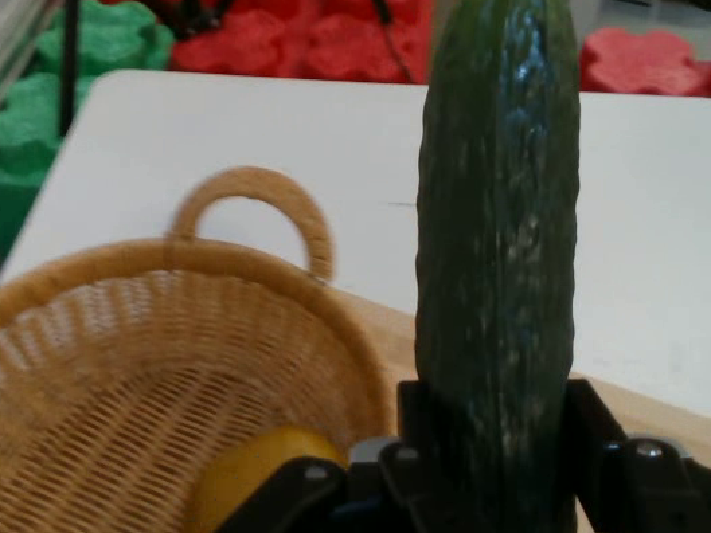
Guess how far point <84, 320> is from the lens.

It's about 50.0 cm away.

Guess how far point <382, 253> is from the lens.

It's about 62.3 cm away.

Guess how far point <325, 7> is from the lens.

It's about 96.9 cm away.

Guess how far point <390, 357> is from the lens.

It's about 53.6 cm away.

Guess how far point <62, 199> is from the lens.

It's about 66.0 cm away.

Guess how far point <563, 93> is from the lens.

It's about 15.3 cm away.

